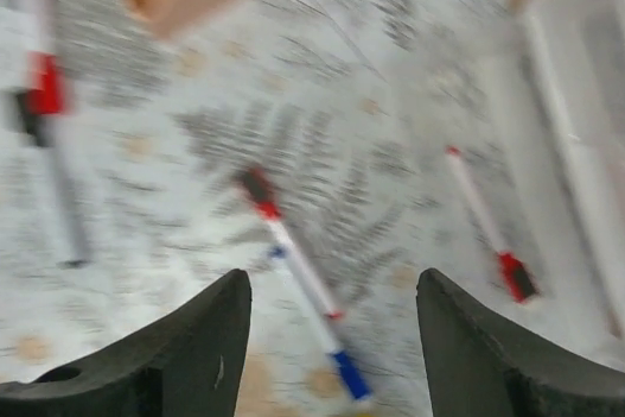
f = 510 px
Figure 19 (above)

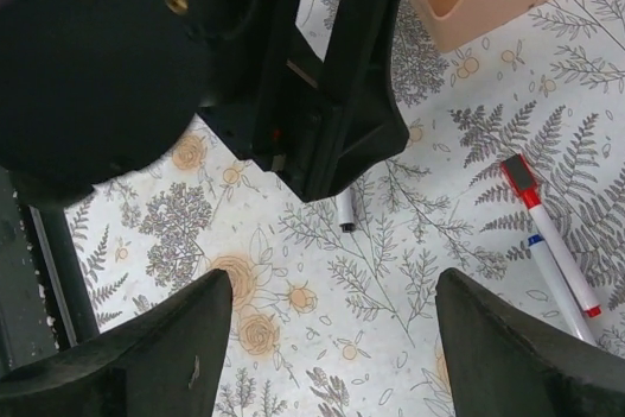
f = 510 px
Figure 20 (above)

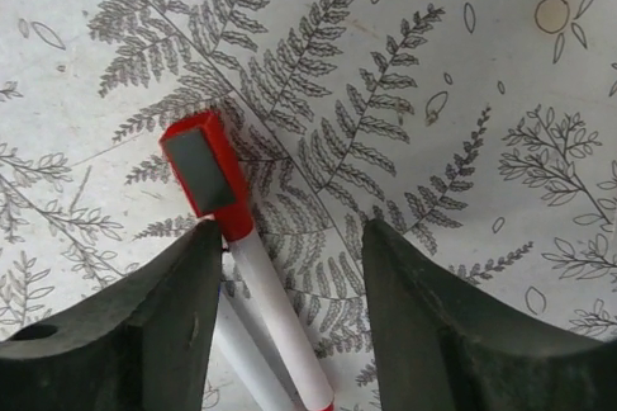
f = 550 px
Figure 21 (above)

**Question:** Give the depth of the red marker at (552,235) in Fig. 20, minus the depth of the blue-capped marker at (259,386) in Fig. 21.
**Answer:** 0.134 m

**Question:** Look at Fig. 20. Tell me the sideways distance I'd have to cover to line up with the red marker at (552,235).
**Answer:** 0.129 m to the right

